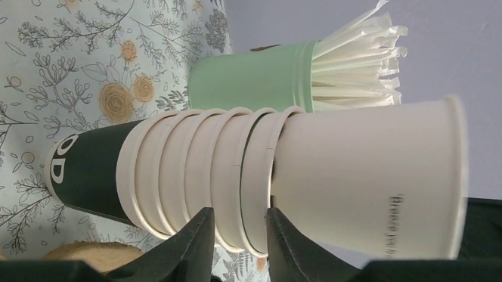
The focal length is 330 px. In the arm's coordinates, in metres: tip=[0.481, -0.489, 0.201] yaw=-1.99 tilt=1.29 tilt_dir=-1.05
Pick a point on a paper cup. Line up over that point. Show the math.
Paper cup: at (370, 187)
Where the gripper would land: (14, 194)
Gap right in the image ≈ 0.011 m
Gap up in the image ≈ 0.010 m
Image right, in the arm's axes = (cos(yaw), sin(yaw)) = (cos(-1.99), sin(-1.99)) = (-0.407, -0.913)
Image up, in the arm's axes = (-sin(yaw), cos(yaw)) = (0.913, -0.407)
Move = gap right * image right + gap up * image up = 0.011 * (-0.407, -0.913) + 0.010 * (0.913, -0.407) = (0.005, -0.014) m
Target = tip + move = (0.481, -0.489) + (0.005, -0.014) = (0.486, -0.503) m
Distance to move = sqrt(0.005^2 + (-0.014)^2) = 0.015 m
Already lined up (within 0.02 m)? 0.015 < 0.02, so yes
